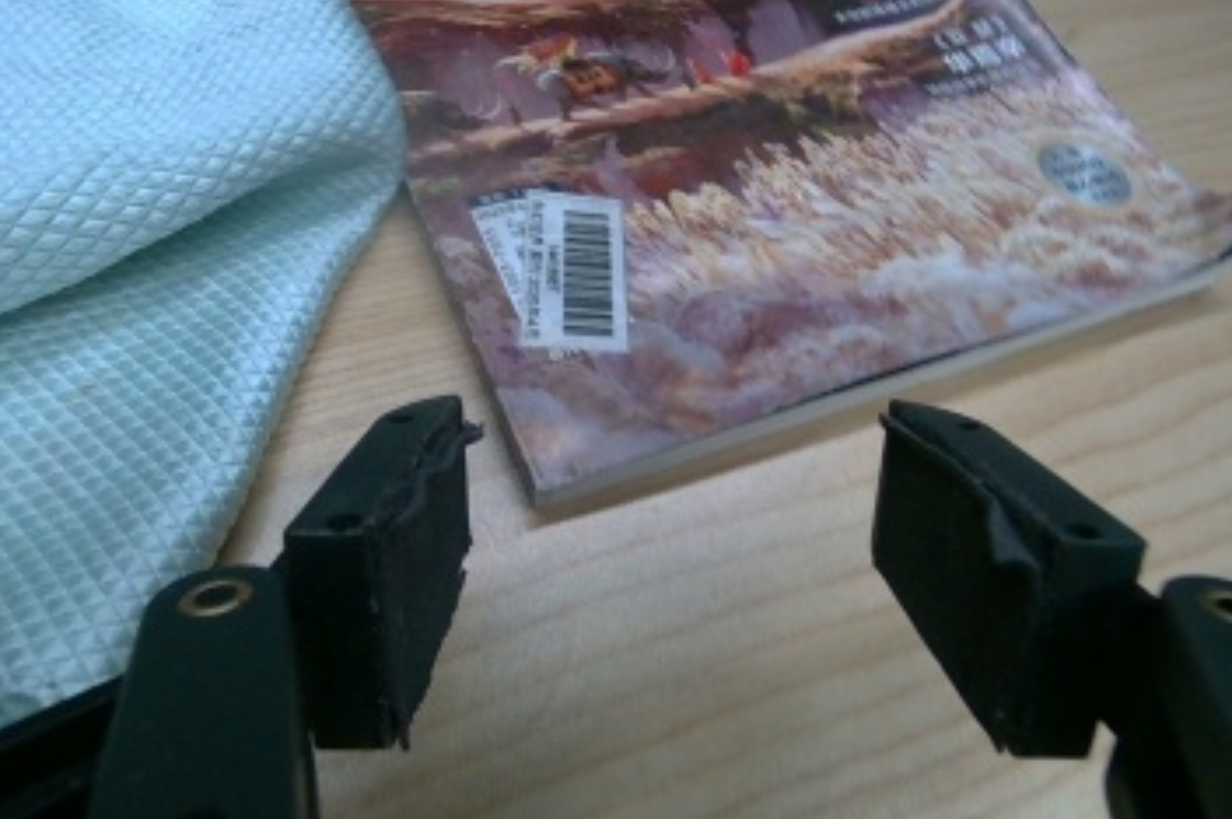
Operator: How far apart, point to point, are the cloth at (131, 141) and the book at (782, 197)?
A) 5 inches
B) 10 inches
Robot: A)
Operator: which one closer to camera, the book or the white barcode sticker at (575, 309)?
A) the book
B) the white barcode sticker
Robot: B)
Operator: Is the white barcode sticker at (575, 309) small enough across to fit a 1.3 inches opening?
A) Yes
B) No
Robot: A)
